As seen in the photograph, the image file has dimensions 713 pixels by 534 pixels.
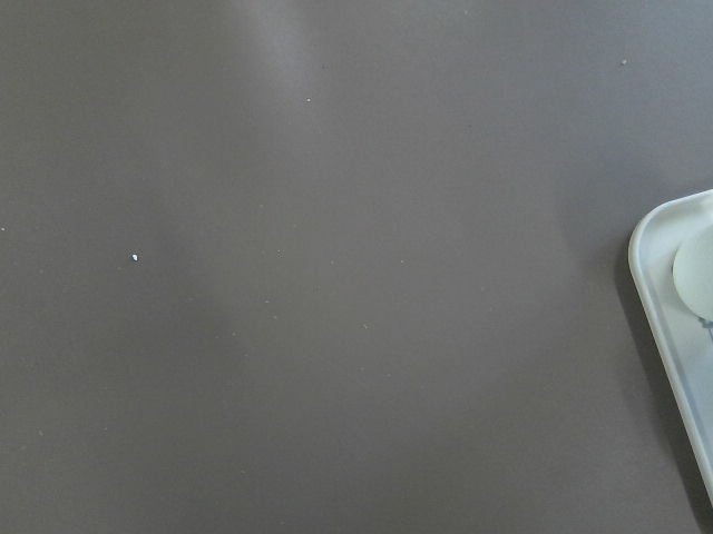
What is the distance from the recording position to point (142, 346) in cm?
29.2

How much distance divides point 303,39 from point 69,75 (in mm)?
142

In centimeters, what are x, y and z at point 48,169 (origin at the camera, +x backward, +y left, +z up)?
(-30.1, 18.0, 5.9)

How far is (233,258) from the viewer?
30.1 centimetres

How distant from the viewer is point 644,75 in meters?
0.330

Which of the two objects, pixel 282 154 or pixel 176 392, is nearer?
pixel 176 392

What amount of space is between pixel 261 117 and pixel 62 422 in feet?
0.678

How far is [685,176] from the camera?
322 mm

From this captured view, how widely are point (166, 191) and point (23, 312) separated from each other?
104mm

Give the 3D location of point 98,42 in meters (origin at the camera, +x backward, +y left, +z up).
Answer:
(-0.312, 0.156, 0.138)

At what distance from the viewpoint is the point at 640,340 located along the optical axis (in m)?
0.308

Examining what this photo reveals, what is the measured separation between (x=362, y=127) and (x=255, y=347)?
0.146 meters

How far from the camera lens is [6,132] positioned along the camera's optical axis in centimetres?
30.3

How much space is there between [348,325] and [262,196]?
0.091 metres

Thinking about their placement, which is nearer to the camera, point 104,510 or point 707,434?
point 104,510

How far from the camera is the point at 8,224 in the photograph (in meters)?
0.296

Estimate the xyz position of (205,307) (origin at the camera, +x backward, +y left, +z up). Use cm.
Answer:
(-29.6, 8.7, -2.2)

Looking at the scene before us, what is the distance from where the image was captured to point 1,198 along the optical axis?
298 mm

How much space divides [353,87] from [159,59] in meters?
0.118

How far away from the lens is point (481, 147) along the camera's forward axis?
1.042 ft

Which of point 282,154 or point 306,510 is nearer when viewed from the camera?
point 306,510
